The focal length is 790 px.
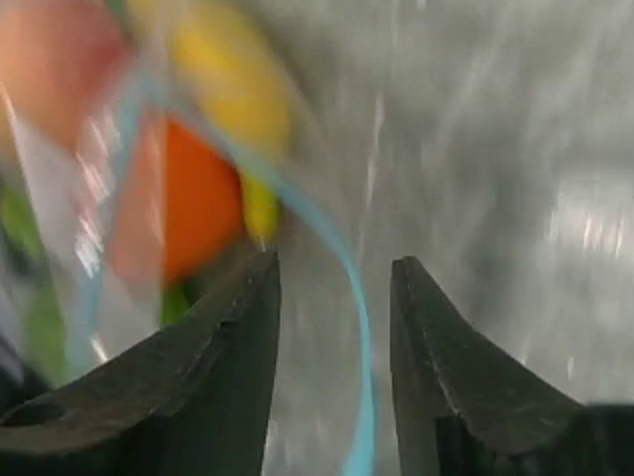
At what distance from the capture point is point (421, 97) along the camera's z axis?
0.275 metres

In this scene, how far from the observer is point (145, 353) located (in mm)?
98

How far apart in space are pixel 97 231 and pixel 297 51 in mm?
105

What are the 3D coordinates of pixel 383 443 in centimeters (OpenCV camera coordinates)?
(2.7, 8.1, 32.0)

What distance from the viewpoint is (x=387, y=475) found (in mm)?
321

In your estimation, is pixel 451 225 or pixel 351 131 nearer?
pixel 451 225

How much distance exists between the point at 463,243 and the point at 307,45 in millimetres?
102

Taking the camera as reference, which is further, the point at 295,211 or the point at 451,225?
the point at 295,211

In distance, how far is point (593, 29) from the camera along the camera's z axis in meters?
0.227

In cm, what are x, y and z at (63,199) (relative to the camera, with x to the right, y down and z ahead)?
(-9.5, -1.5, 29.9)

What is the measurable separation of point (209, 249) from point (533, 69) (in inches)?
6.10

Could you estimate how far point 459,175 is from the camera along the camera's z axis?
270mm

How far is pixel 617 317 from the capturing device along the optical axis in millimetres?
239

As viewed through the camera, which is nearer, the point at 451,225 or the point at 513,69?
the point at 513,69

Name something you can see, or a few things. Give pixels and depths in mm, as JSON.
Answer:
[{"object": "zip strip", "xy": [365, 431], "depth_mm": 325}, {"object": "orange", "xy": [175, 201], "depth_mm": 308}]

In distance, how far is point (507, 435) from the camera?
0.228ft

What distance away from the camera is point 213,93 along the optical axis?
0.300 meters
